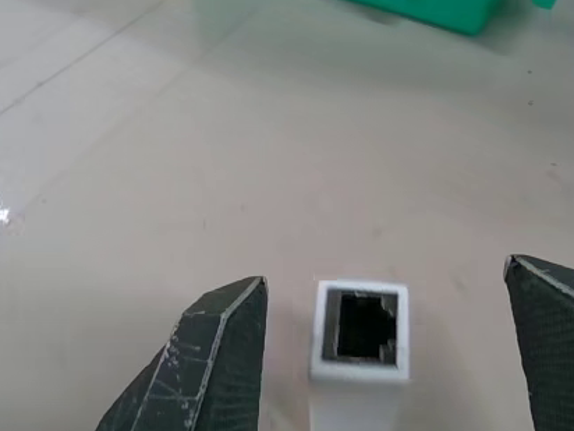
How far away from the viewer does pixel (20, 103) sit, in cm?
18.5 cm

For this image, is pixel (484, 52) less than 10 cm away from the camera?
no

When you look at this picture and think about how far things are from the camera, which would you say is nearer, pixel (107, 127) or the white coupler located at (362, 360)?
the white coupler located at (362, 360)

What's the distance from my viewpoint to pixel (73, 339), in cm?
12.2 cm

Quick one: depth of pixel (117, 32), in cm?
21.4 cm

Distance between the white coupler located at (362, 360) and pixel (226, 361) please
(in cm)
2.3 cm

